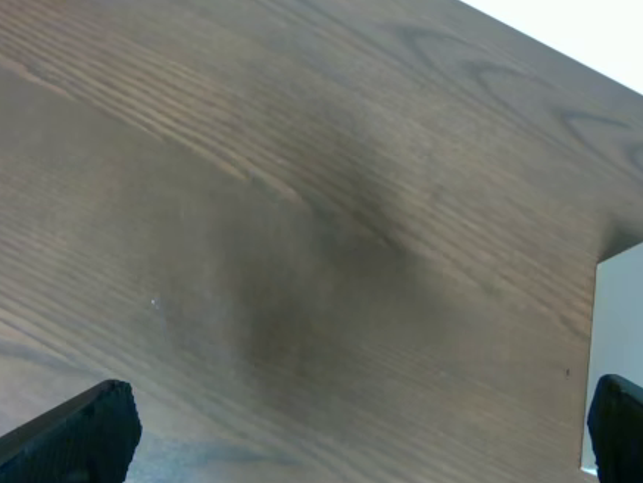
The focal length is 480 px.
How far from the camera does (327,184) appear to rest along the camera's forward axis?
42.1cm

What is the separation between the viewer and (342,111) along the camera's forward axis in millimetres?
455

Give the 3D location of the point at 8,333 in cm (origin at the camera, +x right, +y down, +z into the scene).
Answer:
(-20.6, 6.0, 32.9)

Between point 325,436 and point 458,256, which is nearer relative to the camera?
point 325,436

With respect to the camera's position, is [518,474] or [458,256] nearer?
[518,474]

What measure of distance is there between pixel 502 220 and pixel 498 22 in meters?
0.269

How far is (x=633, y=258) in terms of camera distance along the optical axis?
15.71 inches

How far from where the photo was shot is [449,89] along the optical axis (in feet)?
1.623

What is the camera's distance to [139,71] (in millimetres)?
427

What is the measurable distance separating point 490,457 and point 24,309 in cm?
35.1

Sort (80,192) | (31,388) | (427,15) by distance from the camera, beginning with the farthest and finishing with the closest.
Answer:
(427,15), (80,192), (31,388)

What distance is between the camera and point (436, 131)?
1.537ft

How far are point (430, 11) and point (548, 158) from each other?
0.216 metres

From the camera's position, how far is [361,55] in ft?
1.601

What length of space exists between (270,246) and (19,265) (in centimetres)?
17.5

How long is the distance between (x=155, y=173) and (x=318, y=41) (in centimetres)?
21.7

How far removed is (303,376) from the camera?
0.355 m

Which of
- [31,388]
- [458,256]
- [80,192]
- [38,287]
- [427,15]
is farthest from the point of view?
[427,15]

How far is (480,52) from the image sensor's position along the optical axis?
20.71 inches

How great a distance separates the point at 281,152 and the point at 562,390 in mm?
315

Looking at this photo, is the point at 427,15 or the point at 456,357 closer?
the point at 456,357

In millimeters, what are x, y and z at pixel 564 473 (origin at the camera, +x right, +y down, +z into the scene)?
(191, 182, 363)

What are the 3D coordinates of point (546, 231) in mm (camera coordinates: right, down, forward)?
(219, -10, 449)
